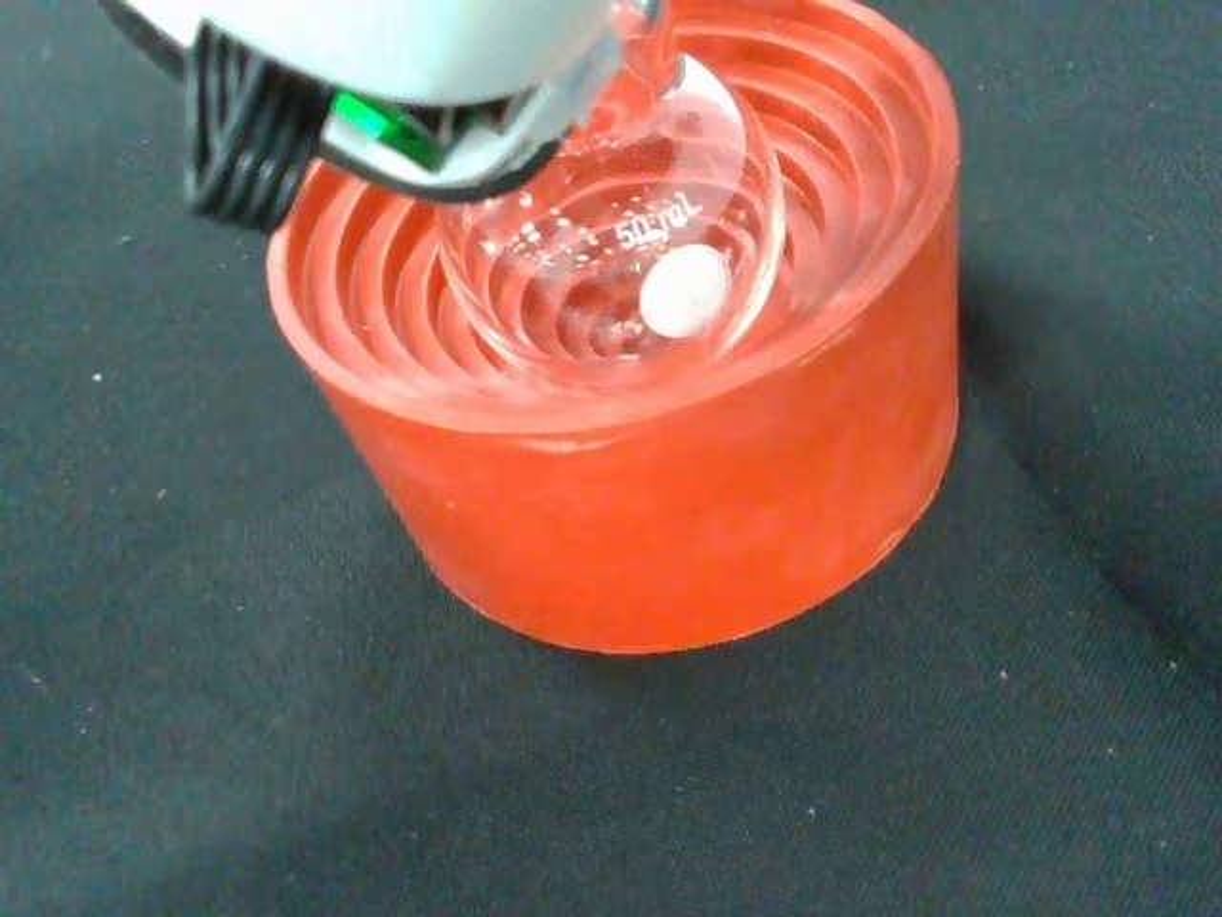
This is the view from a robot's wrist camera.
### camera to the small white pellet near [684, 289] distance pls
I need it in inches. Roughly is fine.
6 inches

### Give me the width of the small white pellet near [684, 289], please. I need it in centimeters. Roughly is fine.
1 centimeter

